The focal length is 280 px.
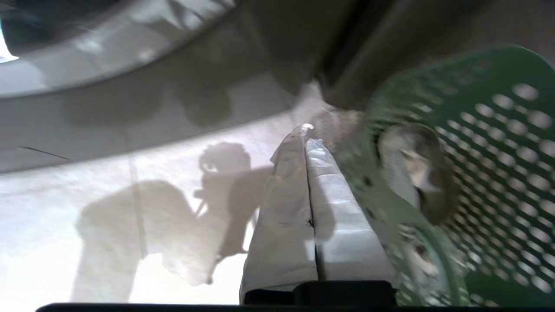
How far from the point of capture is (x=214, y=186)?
580 mm

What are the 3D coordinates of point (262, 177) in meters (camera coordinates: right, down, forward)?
(-0.035, 0.039, 0.604)

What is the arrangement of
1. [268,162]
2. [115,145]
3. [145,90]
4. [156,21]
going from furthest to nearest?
[268,162]
[115,145]
[145,90]
[156,21]

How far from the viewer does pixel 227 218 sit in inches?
22.42

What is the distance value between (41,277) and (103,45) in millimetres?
477

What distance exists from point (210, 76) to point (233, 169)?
0.27 meters

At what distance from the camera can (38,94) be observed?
0.856 feet

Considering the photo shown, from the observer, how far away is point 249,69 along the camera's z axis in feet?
1.26

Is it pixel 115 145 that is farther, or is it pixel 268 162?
pixel 268 162

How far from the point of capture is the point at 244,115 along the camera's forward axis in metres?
0.56

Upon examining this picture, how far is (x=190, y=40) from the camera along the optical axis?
0.28 meters

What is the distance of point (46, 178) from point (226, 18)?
1.584 ft

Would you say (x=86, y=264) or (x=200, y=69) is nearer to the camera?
(x=200, y=69)

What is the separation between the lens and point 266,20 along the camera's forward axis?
299 millimetres

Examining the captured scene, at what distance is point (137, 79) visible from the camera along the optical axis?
303 mm

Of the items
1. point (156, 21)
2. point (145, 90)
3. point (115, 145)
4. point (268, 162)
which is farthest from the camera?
point (268, 162)

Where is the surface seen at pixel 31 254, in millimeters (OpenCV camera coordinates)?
(-434, 168, 494)

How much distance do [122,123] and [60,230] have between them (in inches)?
11.20

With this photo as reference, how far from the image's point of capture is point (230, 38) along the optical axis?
0.30m

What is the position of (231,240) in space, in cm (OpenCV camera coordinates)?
(-9.4, 16.1, 56.1)

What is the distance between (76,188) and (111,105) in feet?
0.98

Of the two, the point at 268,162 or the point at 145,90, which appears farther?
the point at 268,162

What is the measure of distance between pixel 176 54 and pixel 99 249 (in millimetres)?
420
